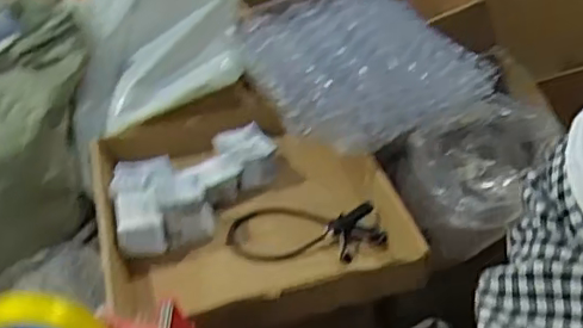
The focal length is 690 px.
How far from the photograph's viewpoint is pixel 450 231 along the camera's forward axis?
3.202ft

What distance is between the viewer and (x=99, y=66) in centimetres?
138.1

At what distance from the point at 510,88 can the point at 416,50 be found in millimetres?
148

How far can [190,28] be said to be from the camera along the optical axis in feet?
4.527

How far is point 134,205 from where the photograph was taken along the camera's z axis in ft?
2.864

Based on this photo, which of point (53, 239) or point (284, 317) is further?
point (53, 239)

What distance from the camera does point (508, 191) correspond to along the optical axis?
0.952m

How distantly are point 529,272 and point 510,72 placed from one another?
2.378 ft

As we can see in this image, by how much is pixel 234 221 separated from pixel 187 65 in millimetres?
567

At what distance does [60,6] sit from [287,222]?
80.9 cm

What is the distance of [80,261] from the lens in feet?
4.163

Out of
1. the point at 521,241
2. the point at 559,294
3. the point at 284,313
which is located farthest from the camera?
the point at 284,313

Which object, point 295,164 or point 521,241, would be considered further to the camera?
point 295,164

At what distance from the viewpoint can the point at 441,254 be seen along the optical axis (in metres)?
0.960

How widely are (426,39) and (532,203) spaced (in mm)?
665

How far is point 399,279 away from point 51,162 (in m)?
0.794

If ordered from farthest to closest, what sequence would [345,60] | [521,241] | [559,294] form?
[345,60] → [521,241] → [559,294]

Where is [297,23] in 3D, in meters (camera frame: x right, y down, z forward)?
(0.010, -0.208, 1.055)

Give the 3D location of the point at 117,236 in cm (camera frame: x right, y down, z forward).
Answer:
(-21.6, 9.2, 85.9)

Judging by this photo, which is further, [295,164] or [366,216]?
[295,164]

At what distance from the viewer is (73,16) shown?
4.765ft

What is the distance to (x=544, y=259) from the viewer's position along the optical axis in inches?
13.76

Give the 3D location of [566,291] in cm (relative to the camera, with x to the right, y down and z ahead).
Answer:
(13.4, 6.2, 32.7)
